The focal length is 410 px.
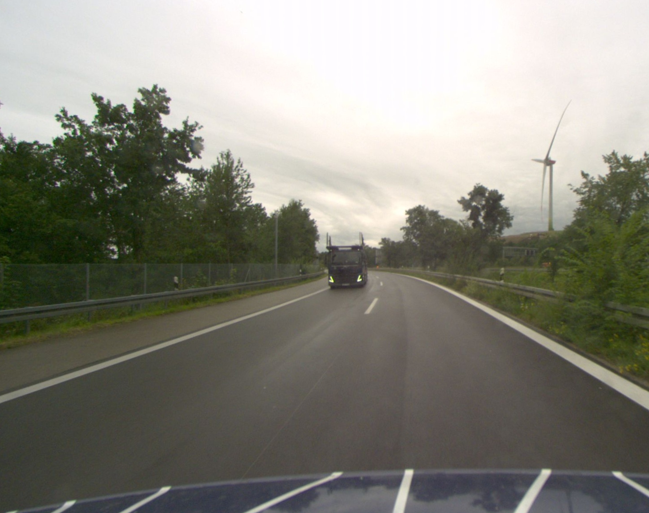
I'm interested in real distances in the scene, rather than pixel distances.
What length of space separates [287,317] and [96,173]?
1266 centimetres

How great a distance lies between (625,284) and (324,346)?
5.78 metres

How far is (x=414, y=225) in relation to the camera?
7558 cm

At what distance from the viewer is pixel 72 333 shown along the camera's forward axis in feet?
41.4

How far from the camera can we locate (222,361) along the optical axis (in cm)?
800

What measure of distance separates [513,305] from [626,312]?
18.5ft

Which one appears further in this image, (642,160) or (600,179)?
(600,179)

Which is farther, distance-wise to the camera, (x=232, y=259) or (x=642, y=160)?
(x=232, y=259)

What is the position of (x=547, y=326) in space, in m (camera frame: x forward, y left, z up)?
(7.92, -4.80, -1.50)

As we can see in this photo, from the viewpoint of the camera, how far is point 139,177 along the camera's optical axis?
23.3m

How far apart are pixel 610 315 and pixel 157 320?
14306mm

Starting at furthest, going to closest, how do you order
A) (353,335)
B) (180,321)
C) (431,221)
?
1. (431,221)
2. (180,321)
3. (353,335)

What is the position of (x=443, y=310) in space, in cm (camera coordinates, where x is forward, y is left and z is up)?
(1307, -405, -181)

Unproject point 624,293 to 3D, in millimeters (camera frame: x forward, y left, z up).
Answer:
(6511, -5544, -690)

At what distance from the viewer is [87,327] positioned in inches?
536

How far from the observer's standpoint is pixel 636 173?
22350 mm

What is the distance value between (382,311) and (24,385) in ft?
31.5

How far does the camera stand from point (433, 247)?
61.0m

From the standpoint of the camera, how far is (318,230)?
78962mm

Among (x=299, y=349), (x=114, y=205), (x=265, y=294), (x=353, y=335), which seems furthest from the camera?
(x=265, y=294)

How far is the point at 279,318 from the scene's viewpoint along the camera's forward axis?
14174 millimetres

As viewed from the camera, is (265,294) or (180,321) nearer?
(180,321)

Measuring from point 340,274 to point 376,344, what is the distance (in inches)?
781
